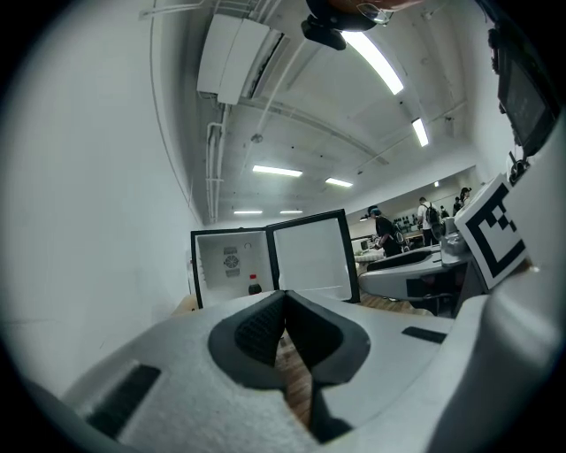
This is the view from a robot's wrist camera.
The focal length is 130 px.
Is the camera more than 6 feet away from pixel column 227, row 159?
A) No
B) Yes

B

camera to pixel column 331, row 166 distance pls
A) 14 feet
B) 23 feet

A

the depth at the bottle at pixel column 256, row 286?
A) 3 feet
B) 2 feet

B

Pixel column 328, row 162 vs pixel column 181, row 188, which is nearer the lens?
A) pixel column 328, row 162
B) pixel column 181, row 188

B

